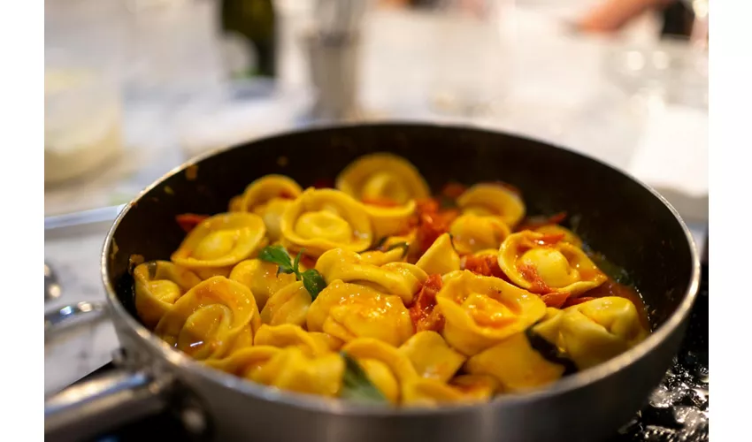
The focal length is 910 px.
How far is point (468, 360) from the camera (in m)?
0.429
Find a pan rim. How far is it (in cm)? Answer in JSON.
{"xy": [396, 413], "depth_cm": 35.2}
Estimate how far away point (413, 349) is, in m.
0.417
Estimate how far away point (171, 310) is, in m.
0.460
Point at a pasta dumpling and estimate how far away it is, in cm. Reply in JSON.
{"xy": [593, 330], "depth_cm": 43.0}
